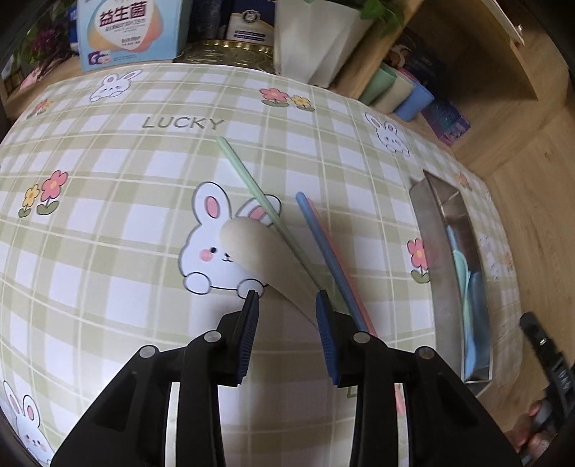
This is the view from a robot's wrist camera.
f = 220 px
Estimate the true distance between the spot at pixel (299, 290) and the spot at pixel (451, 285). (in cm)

Best guess: 16.1 centimetres.

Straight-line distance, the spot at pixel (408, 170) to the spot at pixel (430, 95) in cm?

Approximately 30.7 centimetres.

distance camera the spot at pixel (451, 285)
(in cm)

I'd say 17.6 centimetres.

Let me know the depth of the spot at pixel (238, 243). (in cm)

15.8 centimetres from the camera.

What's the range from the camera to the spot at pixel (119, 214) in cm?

Roughly 14.1 centimetres.

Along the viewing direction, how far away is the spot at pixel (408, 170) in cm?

Maybe 28.7 centimetres.

